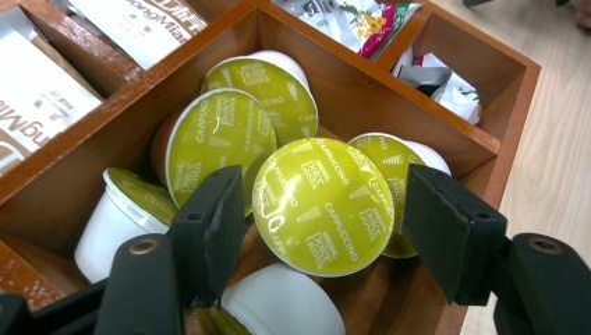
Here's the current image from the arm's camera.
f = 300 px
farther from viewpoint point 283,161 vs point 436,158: point 436,158
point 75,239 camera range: 11.1 cm
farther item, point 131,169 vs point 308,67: point 308,67
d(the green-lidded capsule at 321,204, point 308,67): 7.0 cm
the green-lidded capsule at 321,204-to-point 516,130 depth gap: 2.2 cm
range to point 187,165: 9.5 cm
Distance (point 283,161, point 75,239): 8.4 cm
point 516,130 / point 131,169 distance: 15.8 cm
